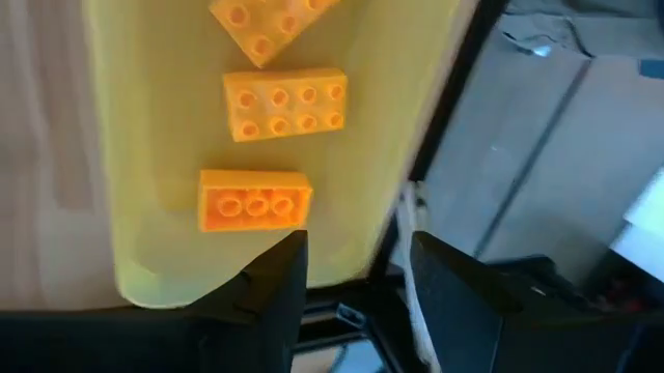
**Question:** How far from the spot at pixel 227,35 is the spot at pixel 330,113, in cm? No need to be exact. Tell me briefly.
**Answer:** The spot at pixel 330,113 and the spot at pixel 227,35 are 7 cm apart.

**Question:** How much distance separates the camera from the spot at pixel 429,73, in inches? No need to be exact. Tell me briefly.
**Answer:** The distance between the lens and the spot at pixel 429,73 is 9 in.

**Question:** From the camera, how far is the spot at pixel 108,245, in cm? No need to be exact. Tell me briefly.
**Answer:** The spot at pixel 108,245 has a depth from the camera of 21 cm.

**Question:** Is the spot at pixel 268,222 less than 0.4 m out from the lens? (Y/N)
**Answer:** Y

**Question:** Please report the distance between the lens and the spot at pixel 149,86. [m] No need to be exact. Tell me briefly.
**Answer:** In this image, the depth of the spot at pixel 149,86 is roughly 0.17 m.

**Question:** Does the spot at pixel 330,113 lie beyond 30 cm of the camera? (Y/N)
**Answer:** N

